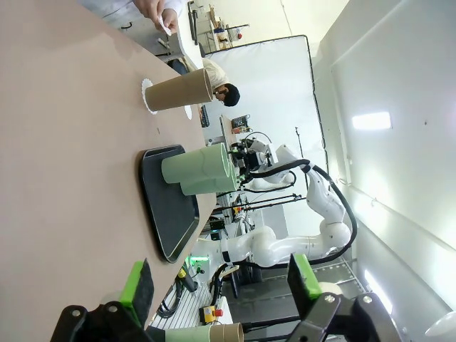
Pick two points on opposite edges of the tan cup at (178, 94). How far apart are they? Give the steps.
Real size ≈ 7.2 cm
Opposite edges: (174, 77), (181, 106)
Apparent size = √((181 − 174)² + (106 − 77)²) = 30 px
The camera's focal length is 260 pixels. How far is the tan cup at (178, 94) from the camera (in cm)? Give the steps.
Distance = focal length × real size / apparent size = 260 × 7.2 / 30 = 62.4 cm
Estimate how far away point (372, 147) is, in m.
3.023
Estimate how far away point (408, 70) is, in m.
1.905
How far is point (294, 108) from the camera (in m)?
3.604
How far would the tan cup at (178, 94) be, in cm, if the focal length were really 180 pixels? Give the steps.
Distance = focal length × real size / apparent size = 180 × 7.2 / 30 = 43.2 cm
